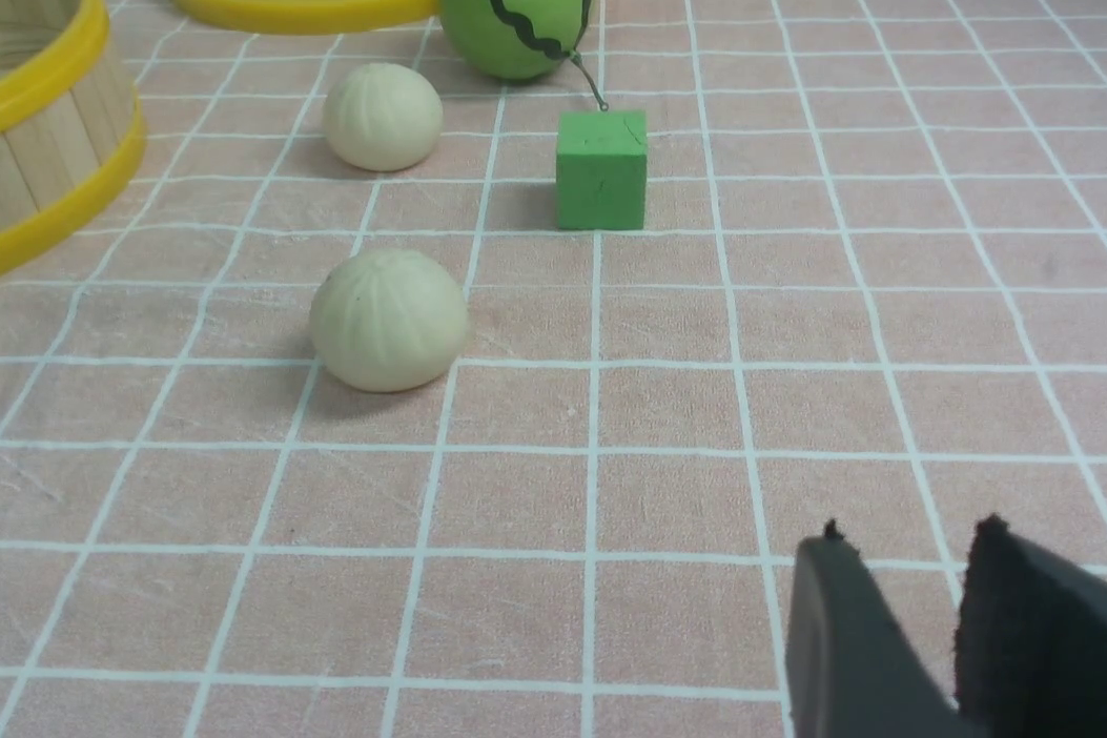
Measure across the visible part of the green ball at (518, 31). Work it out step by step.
True span ≈ 7.0 cm
Edge pixels: (444, 31), (583, 31)
Apparent span = 583 − 444 = 139 px
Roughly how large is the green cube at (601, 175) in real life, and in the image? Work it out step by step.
True span ≈ 4.9 cm
Edge pixels: (601, 111), (601, 229)
Apparent span = 229 − 111 = 118 px
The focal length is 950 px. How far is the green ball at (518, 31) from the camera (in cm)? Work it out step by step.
Distance = focal length × true span / apparent span = 950 × 7.0 / 139 = 47.8 cm
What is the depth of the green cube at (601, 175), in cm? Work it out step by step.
Distance = focal length × true span / apparent span = 950 × 4.9 / 118 = 39.4 cm
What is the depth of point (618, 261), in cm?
38.2
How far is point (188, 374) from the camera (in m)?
0.34
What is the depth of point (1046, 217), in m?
0.39
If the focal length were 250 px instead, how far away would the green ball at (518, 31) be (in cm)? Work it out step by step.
Distance = focal length × true span / apparent span = 250 × 7.0 / 139 = 12.6 cm
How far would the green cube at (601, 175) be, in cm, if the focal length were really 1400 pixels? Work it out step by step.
Distance = focal length × true span / apparent span = 1400 × 4.9 / 118 = 58.1 cm
